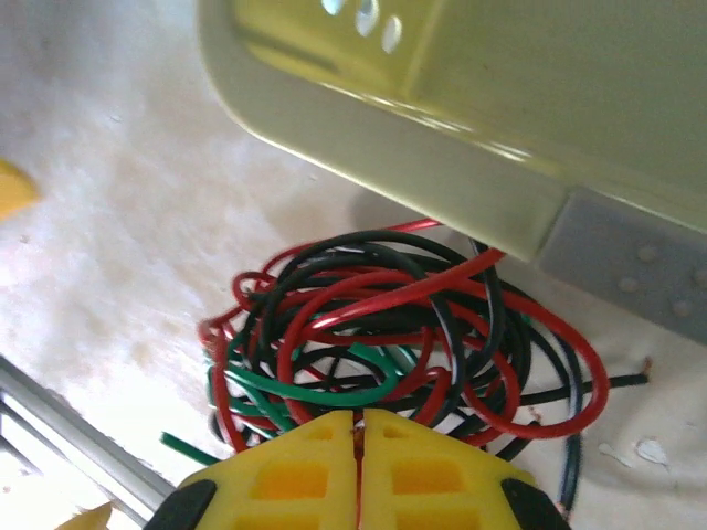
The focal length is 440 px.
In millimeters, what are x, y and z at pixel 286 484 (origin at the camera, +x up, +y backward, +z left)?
(-36, -72, 11)

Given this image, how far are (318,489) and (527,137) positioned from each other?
0.112 m

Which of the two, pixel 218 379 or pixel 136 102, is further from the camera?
pixel 136 102

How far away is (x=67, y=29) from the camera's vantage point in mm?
199

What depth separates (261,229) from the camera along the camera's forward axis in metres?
0.176

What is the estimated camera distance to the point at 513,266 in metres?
0.138

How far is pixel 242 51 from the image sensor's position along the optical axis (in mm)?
70

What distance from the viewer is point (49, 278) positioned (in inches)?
9.52

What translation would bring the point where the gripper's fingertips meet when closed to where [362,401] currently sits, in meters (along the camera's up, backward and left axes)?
(0.003, -0.014, -0.002)

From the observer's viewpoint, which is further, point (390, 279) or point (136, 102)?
point (136, 102)

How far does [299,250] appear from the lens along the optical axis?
163 millimetres

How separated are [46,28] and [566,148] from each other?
235 mm

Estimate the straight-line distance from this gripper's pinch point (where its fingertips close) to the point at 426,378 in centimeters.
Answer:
2.8

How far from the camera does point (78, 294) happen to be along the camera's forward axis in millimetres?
233

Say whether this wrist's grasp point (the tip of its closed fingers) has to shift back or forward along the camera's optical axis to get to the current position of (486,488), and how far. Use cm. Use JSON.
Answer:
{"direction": "back", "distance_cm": 3.2}

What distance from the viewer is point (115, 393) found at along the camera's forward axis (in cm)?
23.7

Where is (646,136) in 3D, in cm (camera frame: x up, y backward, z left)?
(3.6, -11.7, -8.0)

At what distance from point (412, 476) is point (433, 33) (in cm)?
12.5

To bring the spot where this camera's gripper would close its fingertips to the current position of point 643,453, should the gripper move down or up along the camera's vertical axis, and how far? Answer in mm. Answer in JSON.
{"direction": "down", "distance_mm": 21}

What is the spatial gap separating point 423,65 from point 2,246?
0.263 meters

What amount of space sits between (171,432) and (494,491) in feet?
0.673

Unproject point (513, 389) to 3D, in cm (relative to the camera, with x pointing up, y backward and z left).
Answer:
(-3.1, -11.3, -4.2)

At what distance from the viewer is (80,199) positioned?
0.714 feet

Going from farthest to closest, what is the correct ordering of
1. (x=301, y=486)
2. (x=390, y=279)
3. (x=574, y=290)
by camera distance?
1. (x=574, y=290)
2. (x=390, y=279)
3. (x=301, y=486)

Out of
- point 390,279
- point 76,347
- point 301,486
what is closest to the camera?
point 301,486

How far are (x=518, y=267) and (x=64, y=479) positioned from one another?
0.308 meters

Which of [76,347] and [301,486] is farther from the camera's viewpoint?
[76,347]
